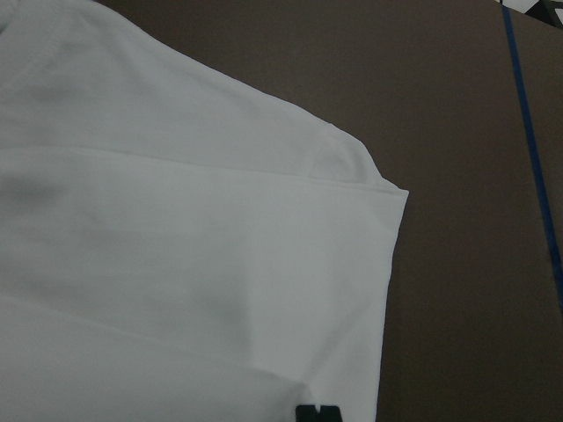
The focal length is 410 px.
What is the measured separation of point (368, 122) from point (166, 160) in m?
0.15

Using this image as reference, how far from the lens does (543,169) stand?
351 millimetres

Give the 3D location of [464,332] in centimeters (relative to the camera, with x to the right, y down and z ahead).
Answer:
(11.8, 8.0, 26.4)

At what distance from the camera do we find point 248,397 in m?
0.17

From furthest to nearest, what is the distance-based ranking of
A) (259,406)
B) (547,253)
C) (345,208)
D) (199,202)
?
(547,253), (345,208), (199,202), (259,406)

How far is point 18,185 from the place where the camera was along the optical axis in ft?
0.65

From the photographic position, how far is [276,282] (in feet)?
0.74

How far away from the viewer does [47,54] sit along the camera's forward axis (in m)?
0.23

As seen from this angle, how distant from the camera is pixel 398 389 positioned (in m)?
0.23

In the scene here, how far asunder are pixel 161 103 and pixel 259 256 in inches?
4.25

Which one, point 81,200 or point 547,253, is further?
point 547,253

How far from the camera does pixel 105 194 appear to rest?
0.689ft

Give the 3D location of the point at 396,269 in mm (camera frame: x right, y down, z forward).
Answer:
(73, 38, 262)

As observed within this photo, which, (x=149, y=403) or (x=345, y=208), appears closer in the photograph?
(x=149, y=403)

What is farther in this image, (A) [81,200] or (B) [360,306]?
(B) [360,306]

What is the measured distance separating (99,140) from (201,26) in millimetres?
111

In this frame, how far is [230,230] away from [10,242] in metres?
0.10

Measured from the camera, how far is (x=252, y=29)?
289 mm

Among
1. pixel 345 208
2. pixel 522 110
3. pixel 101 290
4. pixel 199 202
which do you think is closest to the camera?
pixel 101 290

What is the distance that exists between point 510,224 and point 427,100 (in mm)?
116

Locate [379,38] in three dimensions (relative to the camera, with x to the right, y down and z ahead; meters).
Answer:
(0.080, -0.141, 0.334)

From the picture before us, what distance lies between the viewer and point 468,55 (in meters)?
0.37

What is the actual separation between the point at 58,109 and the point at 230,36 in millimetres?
123
